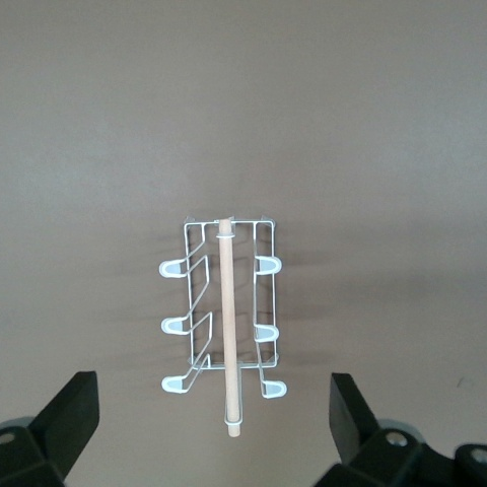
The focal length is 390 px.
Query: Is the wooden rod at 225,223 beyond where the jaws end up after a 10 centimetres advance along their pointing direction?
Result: Yes
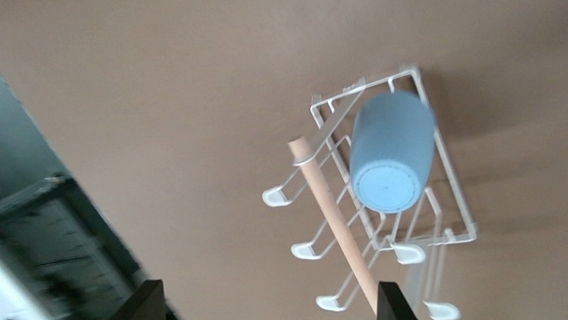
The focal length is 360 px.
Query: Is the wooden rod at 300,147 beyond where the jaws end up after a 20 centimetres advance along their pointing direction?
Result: No
